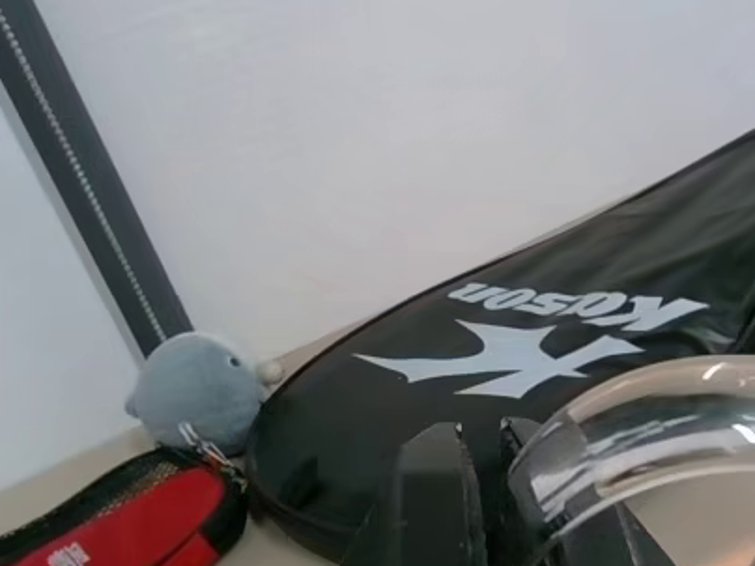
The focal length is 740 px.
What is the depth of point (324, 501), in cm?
31.6
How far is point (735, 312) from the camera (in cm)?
33.4
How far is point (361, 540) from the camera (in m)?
0.070
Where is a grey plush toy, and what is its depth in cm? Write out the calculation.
Location: (197, 393)
Edges: (175, 445), (220, 343)
Span in the image = sqrt((220 - 175)^2 + (445 - 343)^2) = 111 px
True span ≈ 6.0 cm
Depth = focal length * true span / span in the image = 740 * 6.0 / 111 = 40.0 cm
